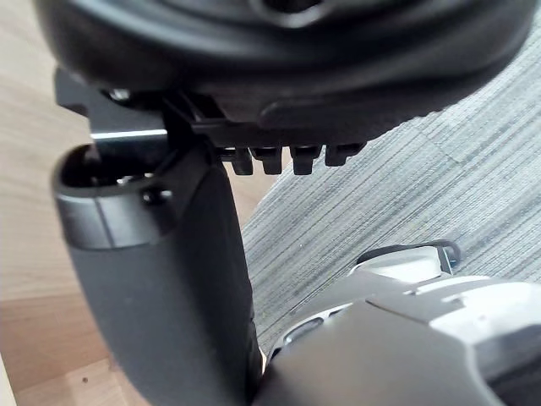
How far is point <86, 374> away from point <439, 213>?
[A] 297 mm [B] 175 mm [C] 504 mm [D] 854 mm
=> [D] 854 mm
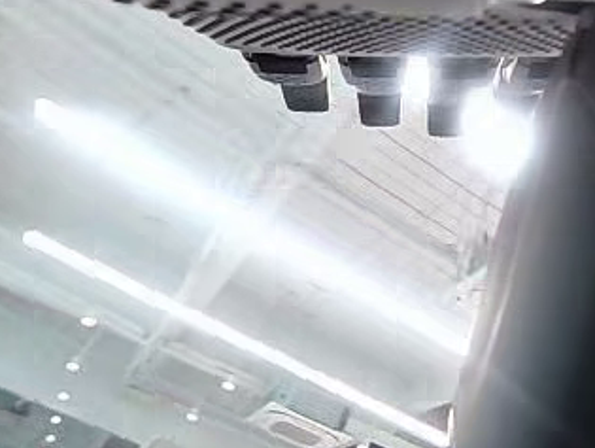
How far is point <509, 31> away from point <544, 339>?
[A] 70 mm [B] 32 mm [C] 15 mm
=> [B] 32 mm
